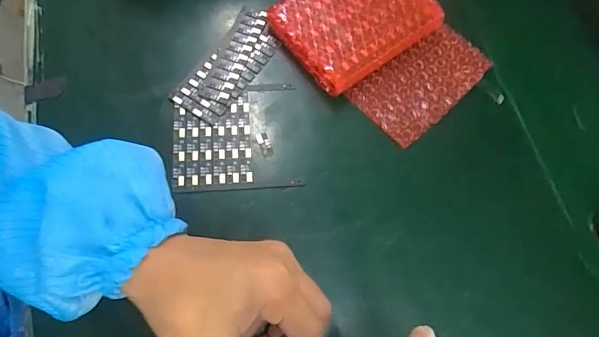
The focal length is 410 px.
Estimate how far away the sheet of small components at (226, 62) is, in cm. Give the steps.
Edges: (266, 12), (182, 111)
Actual size: about 10.7 cm
Apparent size = sqrt((266 - 182)^2 + (111 - 12)^2) = 130 px
Distance = focal length * actual size / apparent size = 410 * 10.7 / 130 = 33.7 cm
